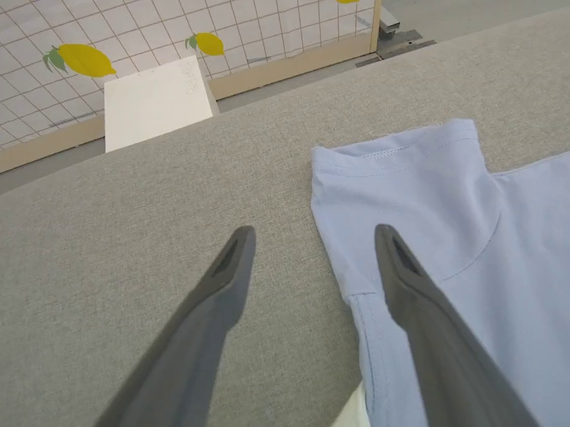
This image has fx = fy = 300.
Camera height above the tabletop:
19.9 centimetres
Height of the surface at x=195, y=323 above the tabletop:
12.9 centimetres
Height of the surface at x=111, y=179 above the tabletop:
0.0 centimetres
